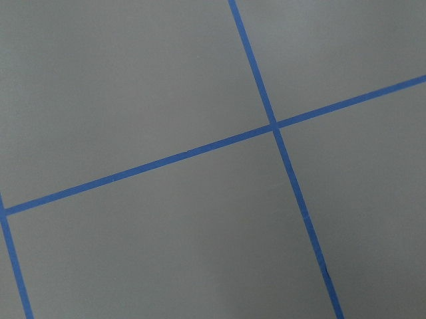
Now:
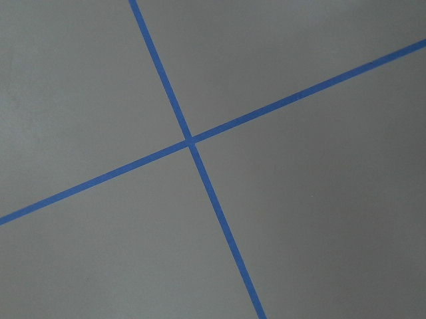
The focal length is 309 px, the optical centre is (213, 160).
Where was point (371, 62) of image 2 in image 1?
[187, 151]
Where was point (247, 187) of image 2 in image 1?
[55, 263]
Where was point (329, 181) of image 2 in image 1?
[136, 263]
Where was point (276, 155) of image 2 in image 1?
[88, 234]
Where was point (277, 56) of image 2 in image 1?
[100, 137]
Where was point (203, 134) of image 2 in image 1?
[18, 206]
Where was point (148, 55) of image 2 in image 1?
out of view
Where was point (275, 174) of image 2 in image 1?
[84, 252]
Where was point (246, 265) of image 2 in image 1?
out of view
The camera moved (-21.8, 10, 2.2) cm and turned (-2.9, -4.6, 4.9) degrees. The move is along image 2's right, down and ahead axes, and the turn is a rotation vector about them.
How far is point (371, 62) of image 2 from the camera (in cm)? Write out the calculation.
In image 1: (187, 151)
Lens distortion: small
Without the rotation = (187, 151) rotated by (2.9, 4.6, -4.9) degrees = (210, 137)
Shift in x = 210 - 371 = -161 px
Pixels from centre = 210 - 213 = -3 px
Depth = (focal length · move right - pixels from centre · move ahead) / shift = (309 · (-21.8) - (-3) · 2.2) / (-161) = (-6736.2 - (-6.6)) / (-161) = -6729.6 / (-161) = 41.8 cm
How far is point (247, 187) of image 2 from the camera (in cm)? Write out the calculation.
In image 1: (55, 263)
Lens distortion: small
Without the rotation = (55, 263) rotated by (2.9, 4.6, -4.9) degrees = (95, 254)
Shift in x = 95 - 247 = -152 px
Pixels from centre = 95 - 213 = -118 px
Depth = (focal length · move right - pixels from centre · move ahead) / shift = (309 · (-21.8) - (-118) · 2.2) / (-152) = (-6736.2 - (-259.6)) / (-152) = -6476.6 / (-152) = 42.6 cm
